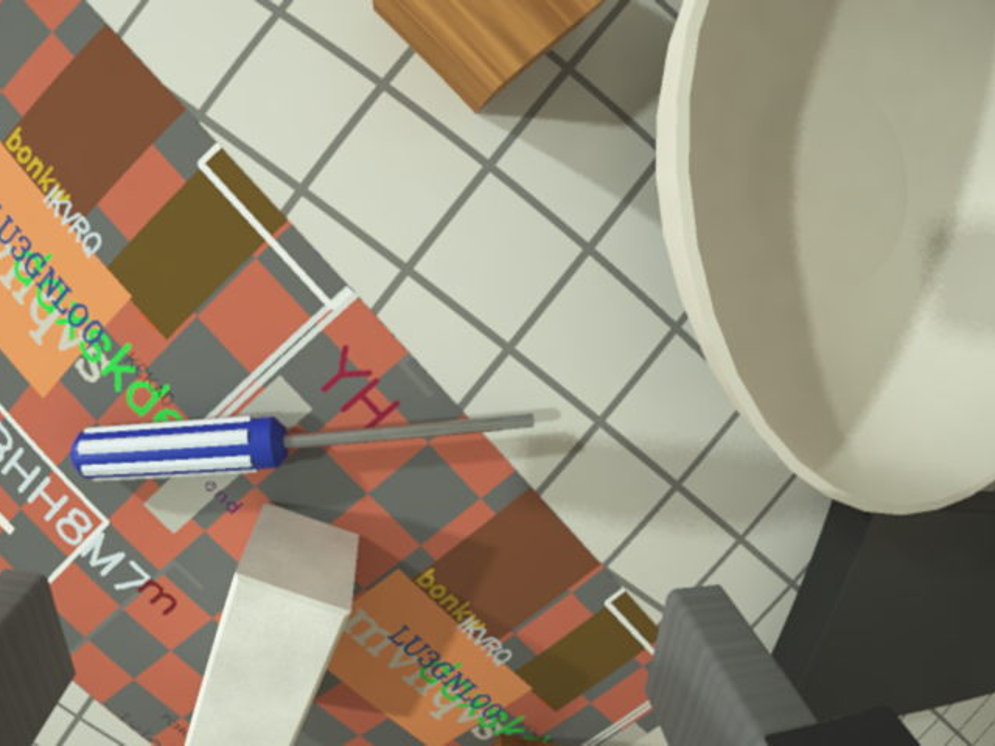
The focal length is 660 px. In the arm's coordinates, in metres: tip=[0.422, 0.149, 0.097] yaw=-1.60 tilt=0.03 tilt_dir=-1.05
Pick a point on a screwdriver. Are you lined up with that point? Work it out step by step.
Screwdriver: at (235, 445)
Where the gripper would land: (370, 434)
Offset right in the image: about -0.040 m
Offset up in the image: about 0.002 m
Image right, in the arm's axes = (cos(yaw), sin(yaw)) = (cos(-1.60), sin(-1.60)) = (-0.029, -1.000)
Image up, in the arm's axes = (-sin(yaw), cos(yaw)) = (1.000, -0.029)
Move = offset right * image right + offset up * image up = -0.040 * (-0.029, -1.000) + 0.002 * (1.000, -0.029) = (0.003, 0.040) m
Goal = tip + move = (0.422, 0.149) + (0.003, 0.040) = (0.425, 0.189) m
Length of the move = sqrt(0.003^2 + 0.040^2) = 0.040 m
Lined up (within 0.02 m)? 0.040 >= 0.02, so no
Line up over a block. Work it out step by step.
Block: at (275, 631)
Where the gripper would land: (370, 434)
Offset right in the image: about -0.026 m
Offset up in the image: about -0.043 m
Image right, in the arm's axes = (cos(yaw), sin(yaw)) = (cos(-1.60), sin(-1.60)) = (-0.029, -1.000)
Image up, in the arm's axes = (-sin(yaw), cos(yaw)) = (1.000, -0.029)
Move = offset right * image right + offset up * image up = -0.026 * (-0.029, -1.000) + (-0.043) * (1.000, -0.029) = (-0.042, 0.027) m
Goal = tip + move = (0.422, 0.149) + (-0.042, 0.027) = (0.380, 0.176) m
Length of the move = sqrt((-0.042)^2 + 0.027^2) = 0.050 m
Lined up already (within 0.02 m)? 0.050 >= 0.02, so no
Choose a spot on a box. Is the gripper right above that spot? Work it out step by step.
Box: at (919, 602)
Where the gripper would land: (370, 434)
Offset right in the image: about 0.228 m
Offset up in the image: about -0.072 m
Image right, in the arm's axes = (cos(yaw), sin(yaw)) = (cos(-1.60), sin(-1.60)) = (-0.029, -1.000)
Image up, in the arm's axes = (-sin(yaw), cos(yaw)) = (1.000, -0.029)
Move = offset right * image right + offset up * image up = 0.228 * (-0.029, -1.000) + (-0.072) * (1.000, -0.029) = (-0.079, -0.226) m
Goal = tip + move = (0.422, 0.149) + (-0.079, -0.226) = (0.343, -0.077) m
Length of the move = sqrt((-0.079)^2 + (-0.226)^2) = 0.239 m
Lined up (within 0.02 m)? 0.239 >= 0.02, so no
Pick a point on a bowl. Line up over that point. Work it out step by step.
Bowl: at (876, 230)
Where the gripper would land: (370, 434)
Offset right in the image: about 0.180 m
Offset up in the image: about 0.075 m
Image right, in the arm's axes = (cos(yaw), sin(yaw)) = (cos(-1.60), sin(-1.60)) = (-0.029, -1.000)
Image up, in the arm's axes = (-sin(yaw), cos(yaw)) = (1.000, -0.029)
Move = offset right * image right + offset up * image up = 0.180 * (-0.029, -1.000) + 0.075 * (1.000, -0.029) = (0.070, -0.182) m
Goal = tip + move = (0.422, 0.149) + (0.070, -0.182) = (0.492, -0.033) m
Length of the move = sqrt(0.070^2 + (-0.182)^2) = 0.195 m
Lined up already (within 0.02 m)? 0.195 >= 0.02, so no
